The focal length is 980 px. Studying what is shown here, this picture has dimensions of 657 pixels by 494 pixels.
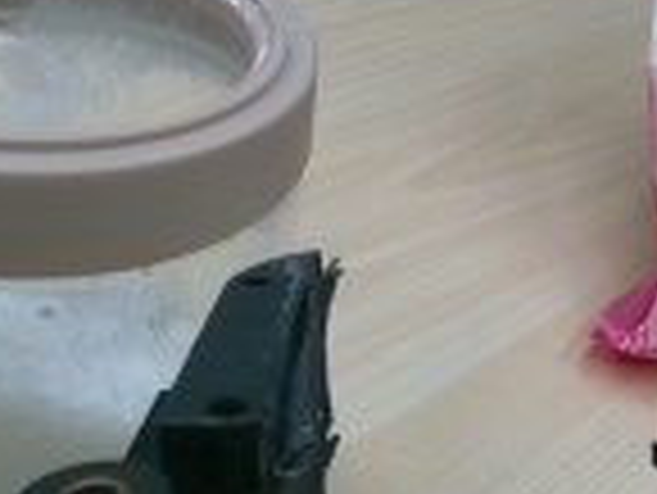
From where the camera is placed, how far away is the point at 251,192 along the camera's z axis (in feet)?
0.441

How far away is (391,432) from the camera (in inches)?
8.41

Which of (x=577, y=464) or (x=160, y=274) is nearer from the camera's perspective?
(x=160, y=274)

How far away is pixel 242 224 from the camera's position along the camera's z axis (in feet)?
0.448

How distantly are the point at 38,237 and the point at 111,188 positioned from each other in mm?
11

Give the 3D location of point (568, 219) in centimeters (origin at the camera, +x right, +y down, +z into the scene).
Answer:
(7.4, -0.8, 29.5)

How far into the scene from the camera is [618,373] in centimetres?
23.8

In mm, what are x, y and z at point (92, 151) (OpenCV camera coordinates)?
(-28, -11, 121)

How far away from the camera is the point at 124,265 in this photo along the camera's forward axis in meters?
0.127

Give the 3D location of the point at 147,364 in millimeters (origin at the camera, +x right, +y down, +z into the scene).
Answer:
(-25, 17, 141)

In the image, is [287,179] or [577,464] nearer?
[287,179]

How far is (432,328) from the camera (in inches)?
9.61

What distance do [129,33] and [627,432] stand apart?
13.9 centimetres

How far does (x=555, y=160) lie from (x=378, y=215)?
0.078 meters

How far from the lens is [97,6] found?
0.578ft

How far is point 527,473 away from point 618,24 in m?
0.284

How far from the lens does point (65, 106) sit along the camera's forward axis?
0.567 feet

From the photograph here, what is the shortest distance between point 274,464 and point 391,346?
165mm

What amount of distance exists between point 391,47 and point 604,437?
0.204 metres

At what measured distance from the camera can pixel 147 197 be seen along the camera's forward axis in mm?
122
